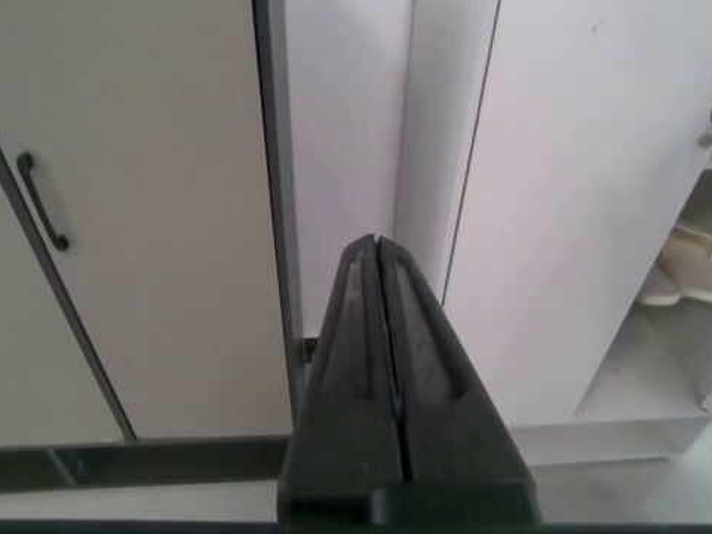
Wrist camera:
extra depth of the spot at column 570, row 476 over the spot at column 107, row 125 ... 15.8 in
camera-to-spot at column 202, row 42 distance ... 12.8 in
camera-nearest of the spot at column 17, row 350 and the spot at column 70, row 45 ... the spot at column 70, row 45
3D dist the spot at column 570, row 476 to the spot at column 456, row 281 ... 18.6 in
